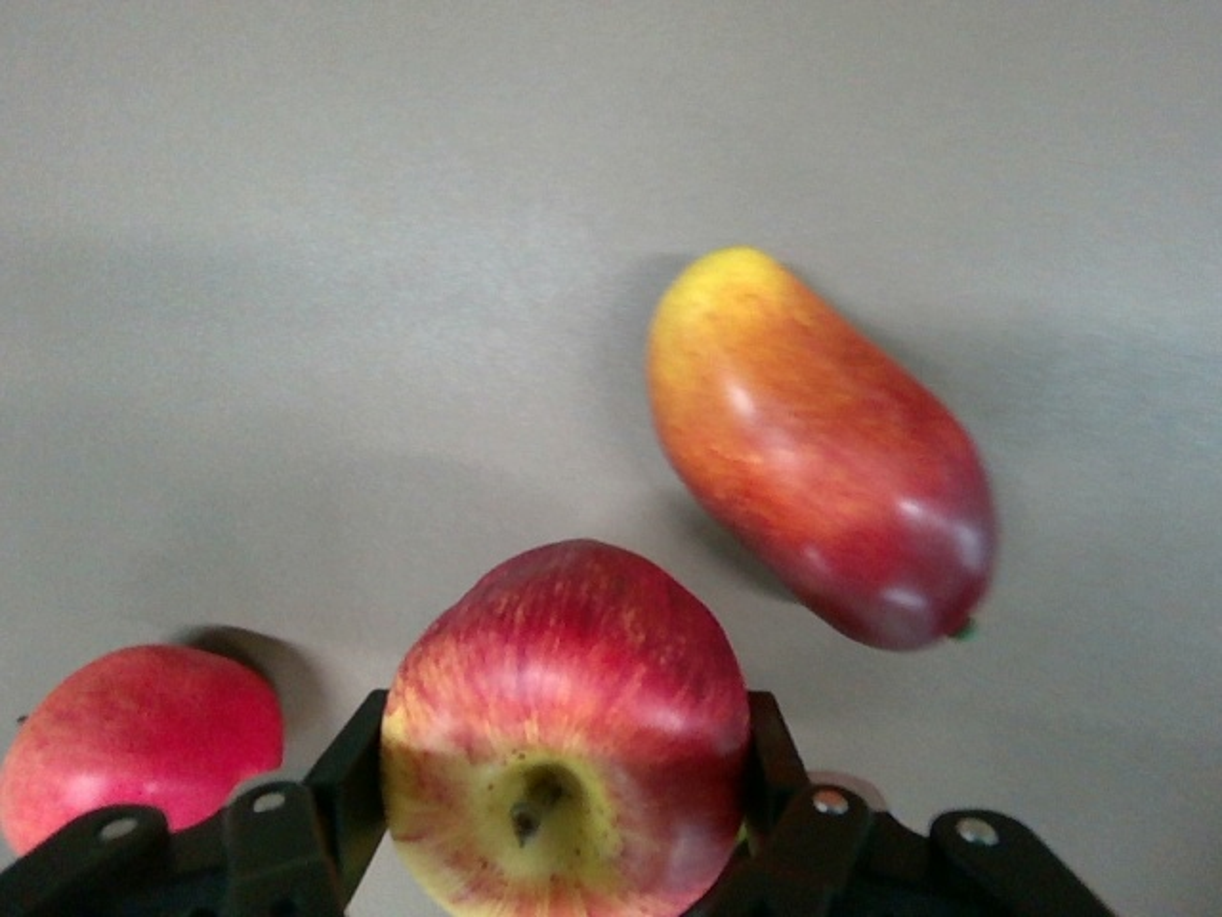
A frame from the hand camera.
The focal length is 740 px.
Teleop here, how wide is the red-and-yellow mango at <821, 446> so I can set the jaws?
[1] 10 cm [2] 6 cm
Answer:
2
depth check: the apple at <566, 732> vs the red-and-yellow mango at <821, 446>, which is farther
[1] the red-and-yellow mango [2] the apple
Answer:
1
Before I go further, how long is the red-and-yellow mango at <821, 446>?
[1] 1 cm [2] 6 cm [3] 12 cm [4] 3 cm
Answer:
3
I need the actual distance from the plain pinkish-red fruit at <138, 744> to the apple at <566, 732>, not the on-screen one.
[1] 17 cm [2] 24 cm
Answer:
1
